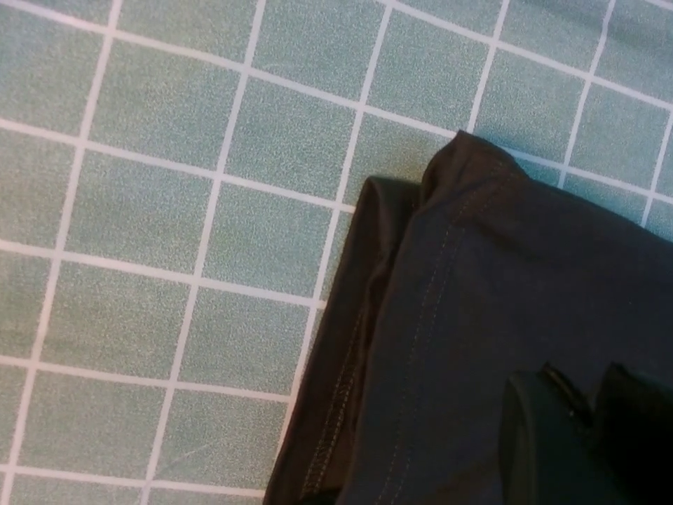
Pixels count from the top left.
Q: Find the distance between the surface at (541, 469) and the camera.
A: 8.6 cm.
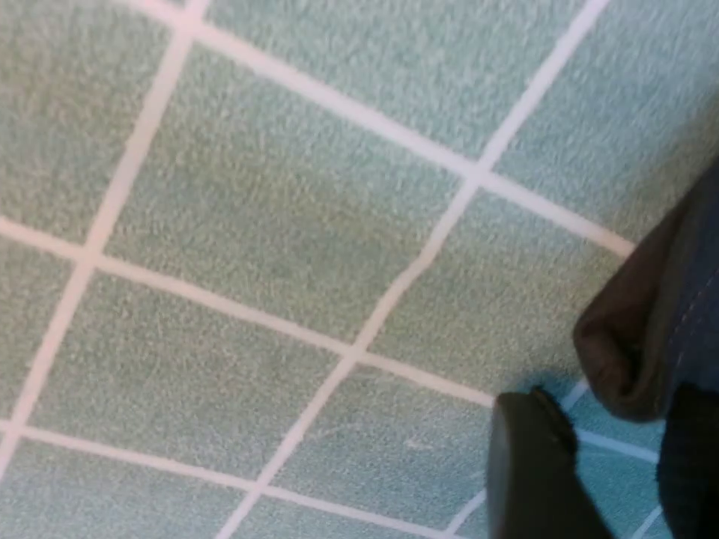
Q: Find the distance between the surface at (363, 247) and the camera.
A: 11.1 cm.
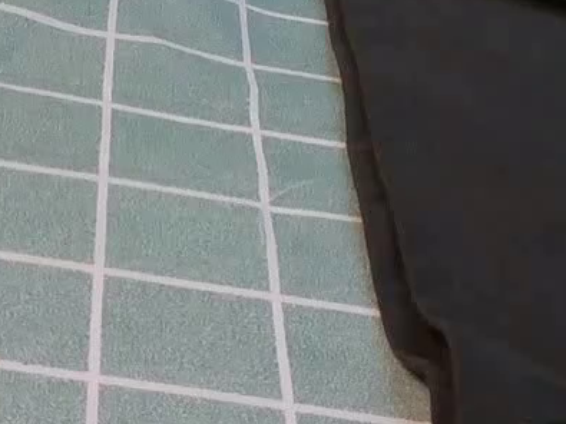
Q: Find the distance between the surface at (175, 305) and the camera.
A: 35.7 cm.
